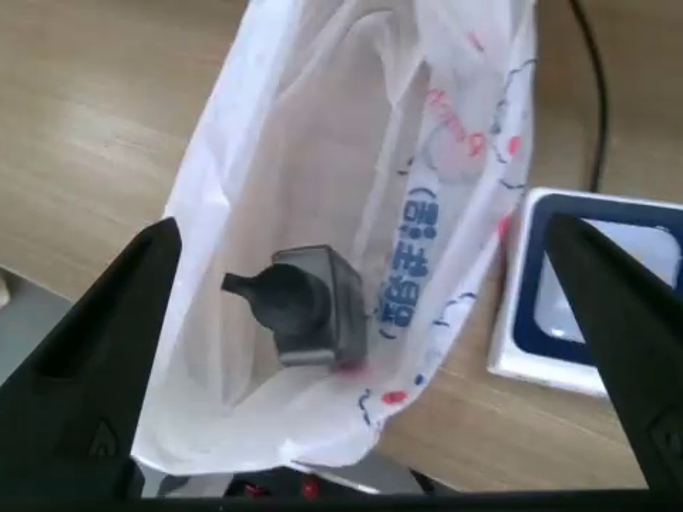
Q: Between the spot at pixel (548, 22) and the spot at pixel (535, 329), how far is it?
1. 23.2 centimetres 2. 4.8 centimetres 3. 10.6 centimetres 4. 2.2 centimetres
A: 1.
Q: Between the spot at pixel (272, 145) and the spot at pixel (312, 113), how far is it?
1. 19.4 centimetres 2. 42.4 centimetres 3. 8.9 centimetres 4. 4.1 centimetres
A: 4.
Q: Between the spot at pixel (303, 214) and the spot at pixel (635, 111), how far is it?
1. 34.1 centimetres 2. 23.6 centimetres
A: 2.
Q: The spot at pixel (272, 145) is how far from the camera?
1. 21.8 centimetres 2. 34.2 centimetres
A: 2.
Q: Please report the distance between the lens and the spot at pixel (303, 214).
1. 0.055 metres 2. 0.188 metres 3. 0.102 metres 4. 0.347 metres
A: 4.
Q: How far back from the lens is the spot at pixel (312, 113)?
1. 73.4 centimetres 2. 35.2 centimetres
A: 2.
